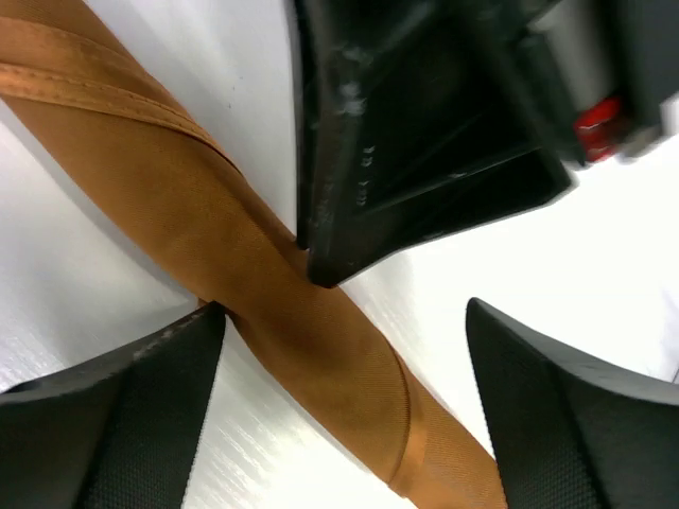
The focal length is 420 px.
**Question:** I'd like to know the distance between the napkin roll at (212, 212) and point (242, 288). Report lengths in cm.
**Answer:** 2.6cm

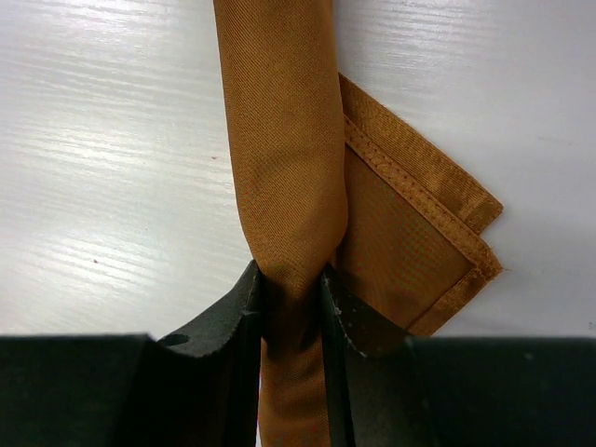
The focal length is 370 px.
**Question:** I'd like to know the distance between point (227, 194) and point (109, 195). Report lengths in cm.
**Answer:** 6.9cm

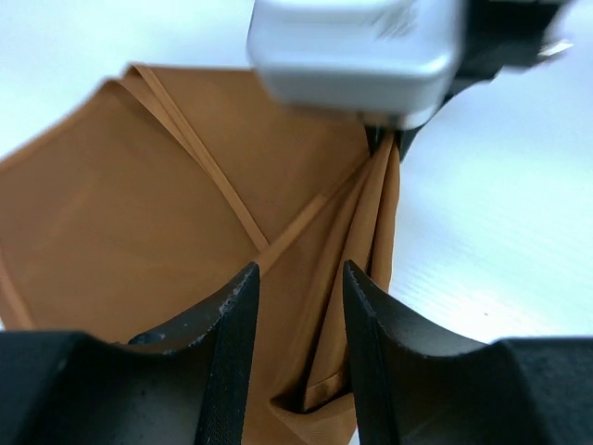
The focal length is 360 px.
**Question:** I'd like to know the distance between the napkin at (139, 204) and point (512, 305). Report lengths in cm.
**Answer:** 23.9cm

